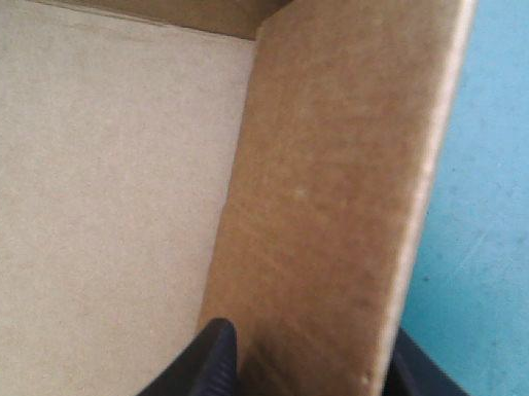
**Question:** Project the fingertip-to-box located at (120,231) vector onto the approach axis: how long is it, in cm?
**Answer:** 8.0

**Question:** What lateral and vertical jog brings the TCP onto the line toward the box, in cm? Count right and down as positive.
**Answer:** (-7.0, 0.0)

